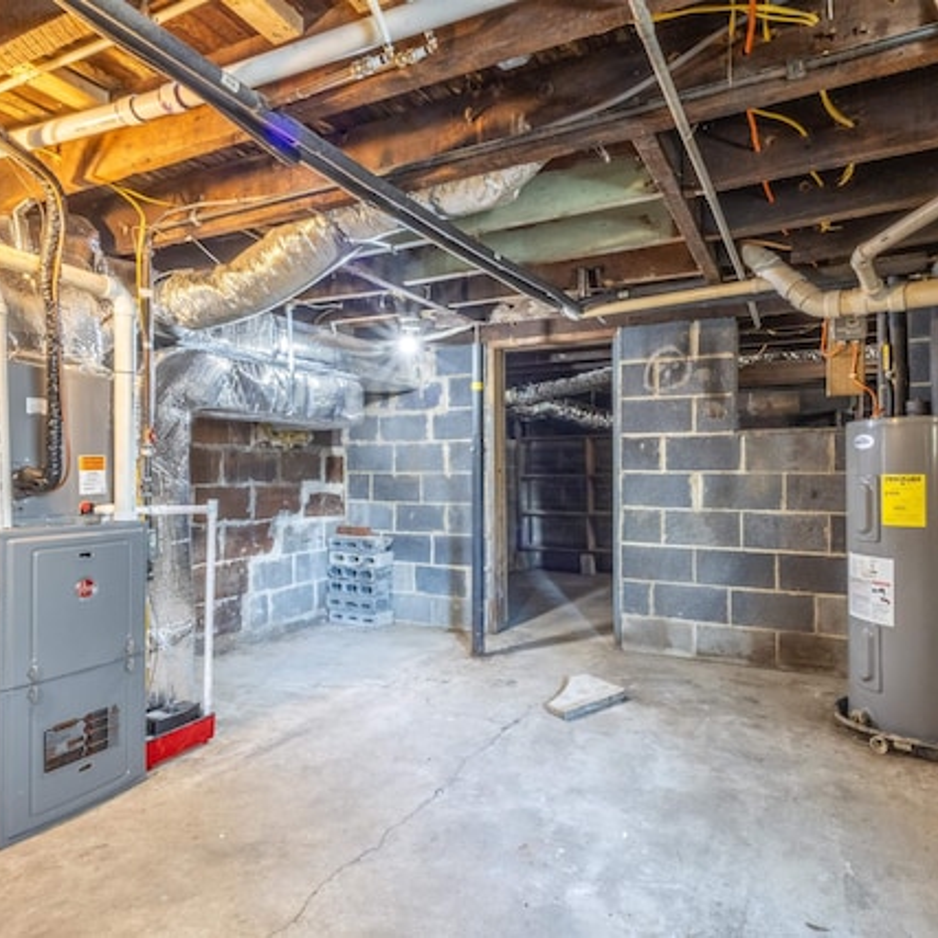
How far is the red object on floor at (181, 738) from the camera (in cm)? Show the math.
Edge pixels: (146, 755), (215, 723)
Real size ≈ 29.1 cm
Size in the image = sqrt((215 - 146)^2 + (755 - 723)^2) = 76 px
Focal length ≈ 670 px
Distance from the camera = focal length * real size / size in the image = 670 * 29.1 / 76 = 256.5 cm
